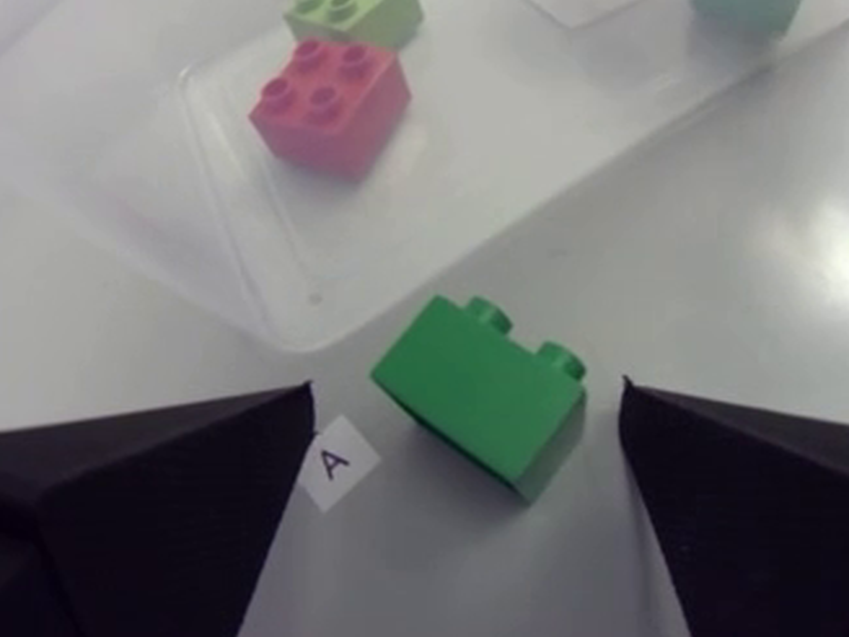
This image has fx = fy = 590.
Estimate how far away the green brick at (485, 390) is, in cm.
9.0
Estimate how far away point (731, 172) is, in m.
0.138
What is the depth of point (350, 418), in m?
0.124
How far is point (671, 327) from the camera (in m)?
0.121
